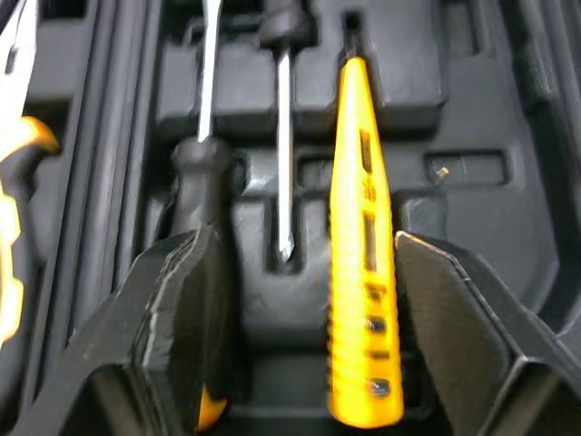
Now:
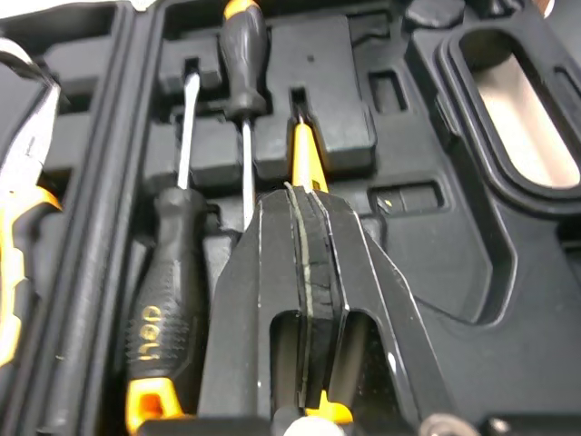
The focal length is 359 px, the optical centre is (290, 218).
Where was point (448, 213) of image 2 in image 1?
[516, 191]
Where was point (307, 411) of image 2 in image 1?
out of view
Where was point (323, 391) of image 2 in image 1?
out of view
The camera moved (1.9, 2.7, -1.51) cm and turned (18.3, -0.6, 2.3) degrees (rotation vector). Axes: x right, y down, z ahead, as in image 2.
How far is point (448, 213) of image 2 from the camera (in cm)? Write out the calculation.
Same point in image 1: (516, 191)
Lens distortion: small
Corrected for the turn = (516, 191) rotated by (-18.3, 0.6, -2.3) degrees = (528, 298)
Disparity in y = 298 - 213 = 85 px
Pixels from centre = 298 - 218 = 80 px
Depth = (focal length × move down - pixels from centre × move ahead) / disparity = (359 × 2.7 - 80 × (-1.51)) / 85 = (969.3 - (-120.8)) / 85 = 1090.1 / 85 = 12.8 cm
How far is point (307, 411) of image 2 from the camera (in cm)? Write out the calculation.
Same point in image 1: out of view, so can't triangulate
Depth ≈ 6.5 cm
